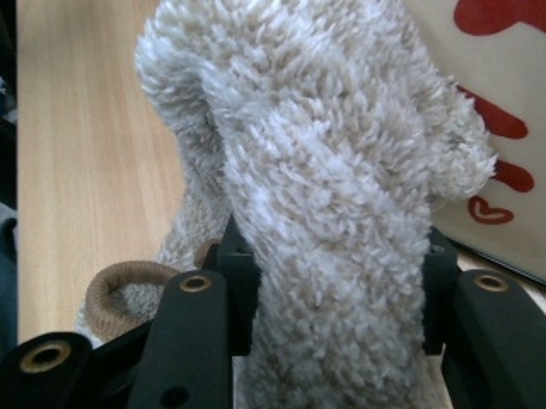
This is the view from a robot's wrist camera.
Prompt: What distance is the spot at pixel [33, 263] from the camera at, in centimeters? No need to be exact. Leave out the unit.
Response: 20

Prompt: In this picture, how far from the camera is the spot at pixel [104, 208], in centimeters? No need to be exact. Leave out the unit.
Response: 19

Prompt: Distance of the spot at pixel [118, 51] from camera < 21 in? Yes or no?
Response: Yes

